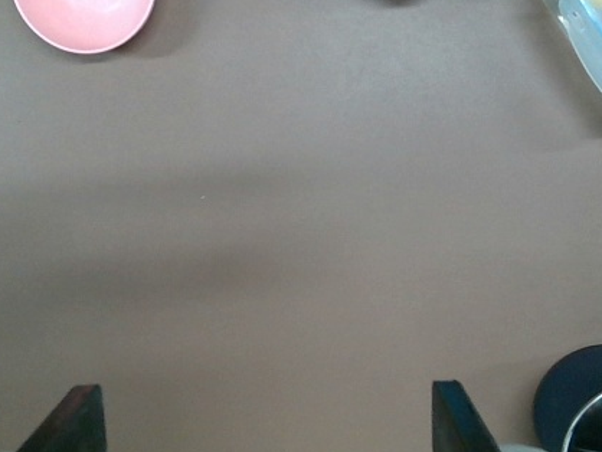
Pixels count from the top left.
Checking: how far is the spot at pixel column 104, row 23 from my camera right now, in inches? 21.3
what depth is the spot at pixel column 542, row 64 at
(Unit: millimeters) 555
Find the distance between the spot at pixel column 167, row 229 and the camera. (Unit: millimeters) 595
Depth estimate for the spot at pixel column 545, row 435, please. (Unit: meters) 0.604
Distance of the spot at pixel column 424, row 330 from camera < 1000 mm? yes
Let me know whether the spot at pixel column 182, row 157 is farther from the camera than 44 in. no
